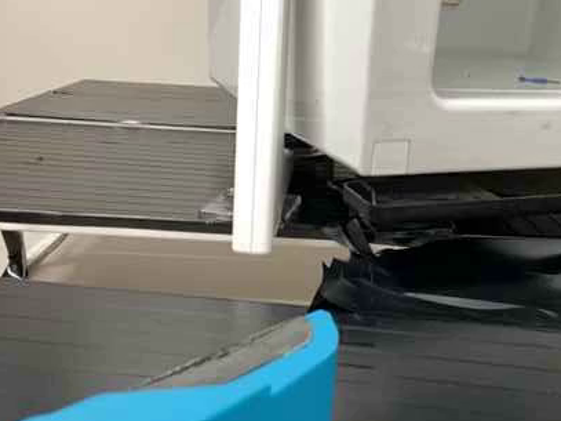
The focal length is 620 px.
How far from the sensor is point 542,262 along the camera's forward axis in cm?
34.4

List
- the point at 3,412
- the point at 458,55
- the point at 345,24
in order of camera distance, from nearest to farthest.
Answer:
the point at 3,412 < the point at 345,24 < the point at 458,55

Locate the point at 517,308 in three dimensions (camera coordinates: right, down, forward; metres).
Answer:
(0.120, 0.050, 0.306)

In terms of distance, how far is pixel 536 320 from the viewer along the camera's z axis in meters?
0.302

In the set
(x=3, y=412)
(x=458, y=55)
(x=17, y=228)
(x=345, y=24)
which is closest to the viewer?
(x=3, y=412)

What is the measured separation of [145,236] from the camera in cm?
38.0

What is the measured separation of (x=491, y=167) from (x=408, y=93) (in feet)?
0.215

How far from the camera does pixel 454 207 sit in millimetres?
300

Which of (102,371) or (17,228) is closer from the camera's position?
(102,371)

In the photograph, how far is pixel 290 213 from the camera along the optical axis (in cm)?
36.3

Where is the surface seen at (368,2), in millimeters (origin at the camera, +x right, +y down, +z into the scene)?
(36, -84, 255)

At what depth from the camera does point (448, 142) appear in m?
0.288

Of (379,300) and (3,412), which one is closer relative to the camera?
(3,412)

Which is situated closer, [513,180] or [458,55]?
[513,180]

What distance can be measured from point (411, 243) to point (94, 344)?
0.577ft

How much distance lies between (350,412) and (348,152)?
126 mm

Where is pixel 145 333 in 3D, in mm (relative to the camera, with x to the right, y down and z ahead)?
(-52, 47, 243)

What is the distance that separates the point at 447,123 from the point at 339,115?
50mm

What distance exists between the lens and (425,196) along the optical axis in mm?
300

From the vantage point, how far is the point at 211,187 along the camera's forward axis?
1.498 ft

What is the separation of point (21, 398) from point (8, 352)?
30 mm

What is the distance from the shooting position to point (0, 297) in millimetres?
269

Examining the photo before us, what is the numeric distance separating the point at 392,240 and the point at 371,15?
5.00 inches
